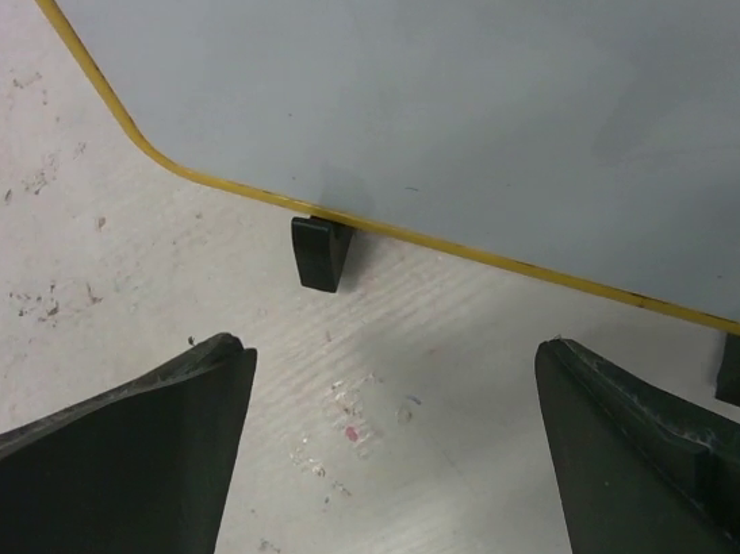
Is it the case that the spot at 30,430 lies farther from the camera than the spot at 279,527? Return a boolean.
false
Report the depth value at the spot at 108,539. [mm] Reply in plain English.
Its depth is about 79 mm.
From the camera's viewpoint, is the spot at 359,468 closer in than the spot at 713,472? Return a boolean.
false
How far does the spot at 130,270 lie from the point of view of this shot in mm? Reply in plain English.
Close to 236 mm.
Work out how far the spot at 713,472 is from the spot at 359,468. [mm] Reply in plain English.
158 mm or so.
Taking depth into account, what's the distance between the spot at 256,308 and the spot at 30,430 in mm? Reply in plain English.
It comes to 138 mm.
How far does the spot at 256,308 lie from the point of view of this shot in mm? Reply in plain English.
223 mm from the camera.
